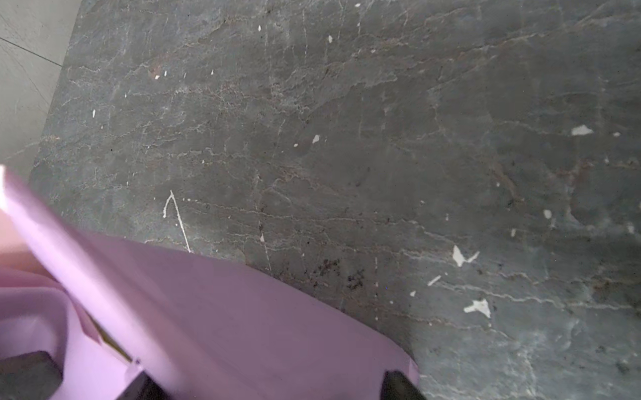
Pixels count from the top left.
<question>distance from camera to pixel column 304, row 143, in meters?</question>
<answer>0.239 meters</answer>
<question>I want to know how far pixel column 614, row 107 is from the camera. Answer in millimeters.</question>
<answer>169 millimeters</answer>
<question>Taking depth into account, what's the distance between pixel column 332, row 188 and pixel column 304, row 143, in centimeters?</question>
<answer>3.9 centimeters</answer>
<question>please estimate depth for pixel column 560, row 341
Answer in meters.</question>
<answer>0.165 meters</answer>
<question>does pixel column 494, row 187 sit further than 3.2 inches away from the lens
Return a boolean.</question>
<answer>True</answer>
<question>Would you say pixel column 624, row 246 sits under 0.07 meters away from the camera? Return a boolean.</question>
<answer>False</answer>
